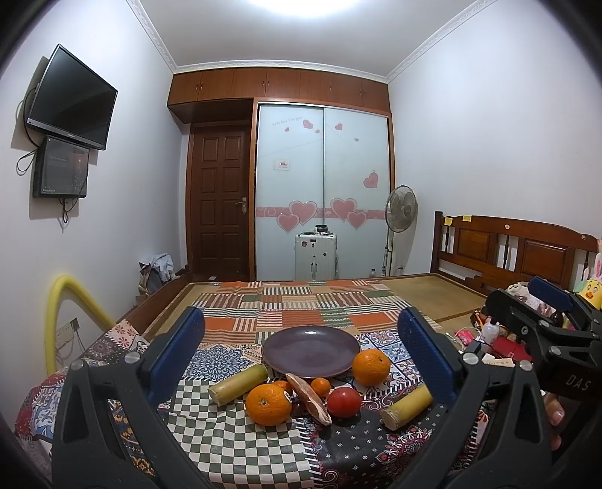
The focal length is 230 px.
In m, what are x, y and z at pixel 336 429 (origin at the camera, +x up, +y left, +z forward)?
(-0.253, -0.047, 0.236)

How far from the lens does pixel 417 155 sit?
1.92m

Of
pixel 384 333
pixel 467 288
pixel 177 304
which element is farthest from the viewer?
pixel 467 288

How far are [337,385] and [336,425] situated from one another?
94mm

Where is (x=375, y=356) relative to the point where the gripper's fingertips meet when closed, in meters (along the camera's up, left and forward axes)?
(-0.150, -0.120, 0.200)

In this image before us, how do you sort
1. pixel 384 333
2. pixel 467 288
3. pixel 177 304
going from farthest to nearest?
pixel 467 288 > pixel 177 304 > pixel 384 333

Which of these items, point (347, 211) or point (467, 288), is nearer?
point (467, 288)

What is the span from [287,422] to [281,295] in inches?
41.12

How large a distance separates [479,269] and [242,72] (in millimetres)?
2865

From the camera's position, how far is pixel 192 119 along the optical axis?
95.13 inches

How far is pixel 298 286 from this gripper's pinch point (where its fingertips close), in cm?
133.4

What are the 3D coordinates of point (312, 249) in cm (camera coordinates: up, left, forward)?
(-5.7, -8.6, 199.1)

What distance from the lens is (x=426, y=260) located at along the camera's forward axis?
185.8 centimetres

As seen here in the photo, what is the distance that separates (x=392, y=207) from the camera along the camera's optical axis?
1867 mm

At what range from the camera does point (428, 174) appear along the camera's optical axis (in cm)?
178.2

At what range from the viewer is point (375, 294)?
51.06 inches

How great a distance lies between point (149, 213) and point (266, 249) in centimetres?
125.1

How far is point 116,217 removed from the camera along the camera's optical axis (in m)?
1.30

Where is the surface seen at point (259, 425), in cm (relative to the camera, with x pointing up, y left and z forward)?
(-25.0, 5.9, 23.9)

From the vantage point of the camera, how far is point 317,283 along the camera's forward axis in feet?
5.01

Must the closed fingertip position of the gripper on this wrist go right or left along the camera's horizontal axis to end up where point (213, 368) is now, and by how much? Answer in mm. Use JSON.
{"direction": "left", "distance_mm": 169}

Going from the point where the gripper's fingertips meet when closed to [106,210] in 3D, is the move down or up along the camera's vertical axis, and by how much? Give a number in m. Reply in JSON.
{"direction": "up", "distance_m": 0.258}

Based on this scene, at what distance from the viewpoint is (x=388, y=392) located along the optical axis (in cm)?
30.6

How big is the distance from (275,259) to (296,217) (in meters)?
0.47

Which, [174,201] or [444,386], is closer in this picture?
[444,386]

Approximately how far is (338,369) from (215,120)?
3084 mm

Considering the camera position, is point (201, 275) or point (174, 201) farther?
point (201, 275)
